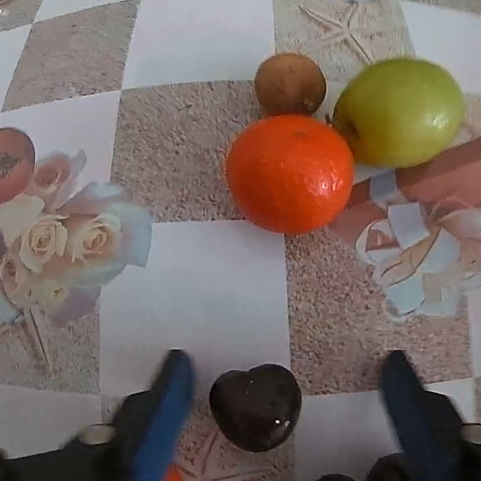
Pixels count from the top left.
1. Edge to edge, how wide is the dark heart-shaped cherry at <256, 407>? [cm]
2.6 cm
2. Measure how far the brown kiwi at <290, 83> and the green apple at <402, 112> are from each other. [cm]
4.0 cm
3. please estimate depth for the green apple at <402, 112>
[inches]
4.5 in
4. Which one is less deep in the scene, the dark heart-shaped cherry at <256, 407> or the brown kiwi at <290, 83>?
The dark heart-shaped cherry
